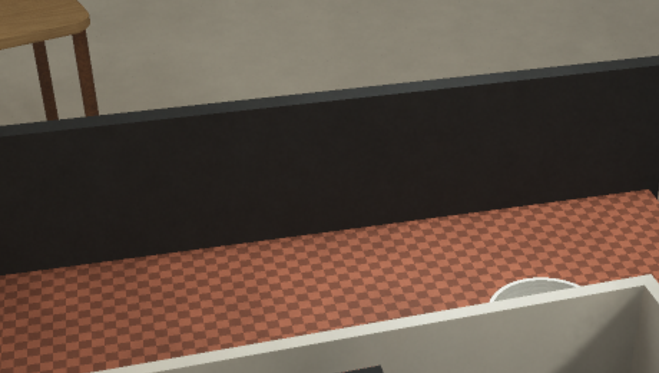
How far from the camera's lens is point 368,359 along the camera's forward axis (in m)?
0.70

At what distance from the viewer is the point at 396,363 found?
2.334 feet

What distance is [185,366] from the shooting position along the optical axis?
67.2 cm

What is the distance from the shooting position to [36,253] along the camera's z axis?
1.04 metres

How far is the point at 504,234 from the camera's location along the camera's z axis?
3.541 feet

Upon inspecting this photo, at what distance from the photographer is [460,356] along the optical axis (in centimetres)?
72.2

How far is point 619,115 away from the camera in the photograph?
3.565ft
